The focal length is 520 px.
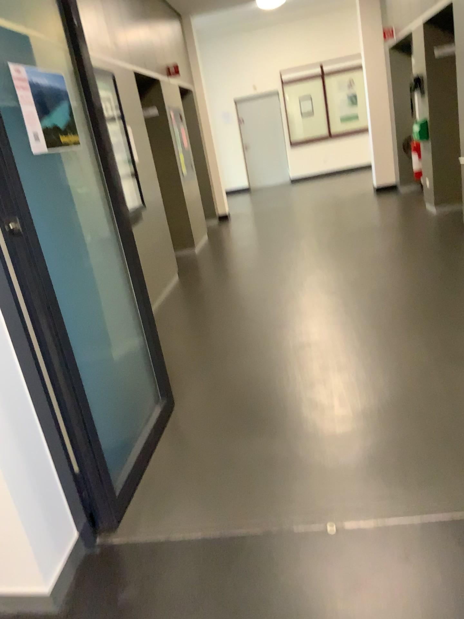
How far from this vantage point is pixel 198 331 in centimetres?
390

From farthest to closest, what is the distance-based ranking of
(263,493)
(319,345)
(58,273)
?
(319,345), (263,493), (58,273)

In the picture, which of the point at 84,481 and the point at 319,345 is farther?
the point at 319,345

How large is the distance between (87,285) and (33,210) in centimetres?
46

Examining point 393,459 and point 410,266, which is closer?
point 393,459

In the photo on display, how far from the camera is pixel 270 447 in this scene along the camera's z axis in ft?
7.61

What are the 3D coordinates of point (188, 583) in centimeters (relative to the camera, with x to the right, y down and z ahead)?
(-14, 89, 168)

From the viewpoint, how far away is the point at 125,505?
2.09 m

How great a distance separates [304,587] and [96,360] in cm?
113

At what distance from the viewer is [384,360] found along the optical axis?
2896 millimetres

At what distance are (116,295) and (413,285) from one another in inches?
98.5

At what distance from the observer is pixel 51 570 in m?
1.70

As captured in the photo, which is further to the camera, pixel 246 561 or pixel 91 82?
pixel 91 82

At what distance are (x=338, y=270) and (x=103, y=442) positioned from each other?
10.2ft

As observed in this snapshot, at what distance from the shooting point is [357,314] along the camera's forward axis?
362cm

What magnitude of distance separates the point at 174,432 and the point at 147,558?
0.81 meters

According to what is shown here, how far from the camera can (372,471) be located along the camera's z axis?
2041 mm

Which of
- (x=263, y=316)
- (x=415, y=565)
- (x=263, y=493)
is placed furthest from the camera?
(x=263, y=316)

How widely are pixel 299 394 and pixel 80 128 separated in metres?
1.67

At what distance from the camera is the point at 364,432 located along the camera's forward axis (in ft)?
7.53

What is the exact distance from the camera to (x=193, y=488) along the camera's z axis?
7.02 ft

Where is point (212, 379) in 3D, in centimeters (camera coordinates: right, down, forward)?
(-12, 43, 308)

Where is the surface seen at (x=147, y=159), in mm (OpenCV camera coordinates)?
(-813, -1407, 4906)
